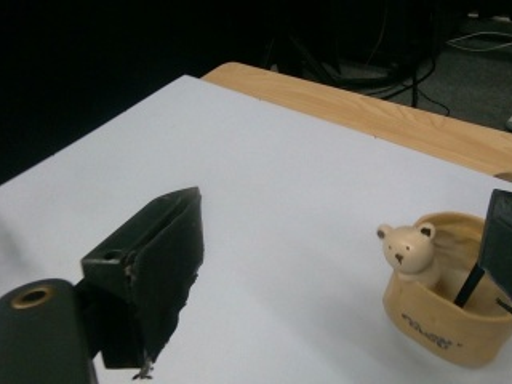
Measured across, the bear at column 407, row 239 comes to 2.6 centimetres.
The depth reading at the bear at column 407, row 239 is 18.9 centimetres.
